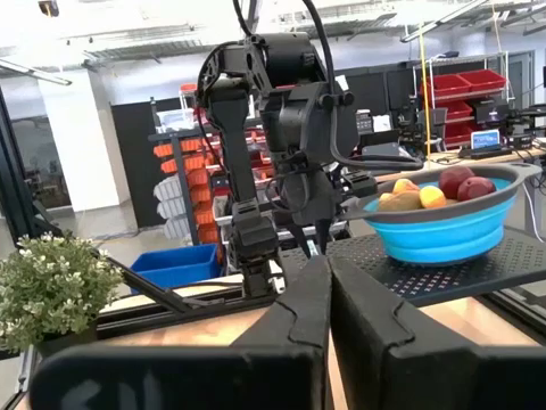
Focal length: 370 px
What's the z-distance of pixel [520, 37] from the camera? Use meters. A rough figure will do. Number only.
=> 4.9
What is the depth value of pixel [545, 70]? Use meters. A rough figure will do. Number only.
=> 4.8
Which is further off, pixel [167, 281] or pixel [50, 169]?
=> pixel [50, 169]
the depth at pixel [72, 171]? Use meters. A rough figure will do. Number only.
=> 5.2
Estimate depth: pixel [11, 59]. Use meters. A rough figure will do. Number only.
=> 4.7
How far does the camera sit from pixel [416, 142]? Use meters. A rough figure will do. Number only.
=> 2.9
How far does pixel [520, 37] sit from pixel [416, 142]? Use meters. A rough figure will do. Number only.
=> 3.6
